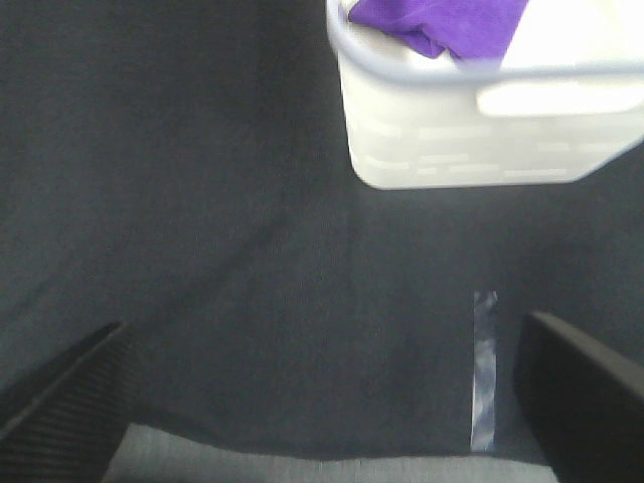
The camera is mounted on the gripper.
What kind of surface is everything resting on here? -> Things are resting on a dark, nearly black cloth-like surface.
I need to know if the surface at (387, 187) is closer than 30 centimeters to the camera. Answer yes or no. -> No
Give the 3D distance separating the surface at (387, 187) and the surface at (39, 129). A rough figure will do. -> About 33 centimeters
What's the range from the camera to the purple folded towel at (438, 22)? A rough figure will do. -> About 47 centimeters
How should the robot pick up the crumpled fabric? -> Pinch a raised fold and lift gently.
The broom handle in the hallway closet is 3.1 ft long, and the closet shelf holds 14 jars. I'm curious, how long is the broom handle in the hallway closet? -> The broom handle is 3.1 ft long.
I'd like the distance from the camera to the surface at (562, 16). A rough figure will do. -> About 49 centimeters
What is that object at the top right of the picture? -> It is a white, open-topped plastic bin or basket.
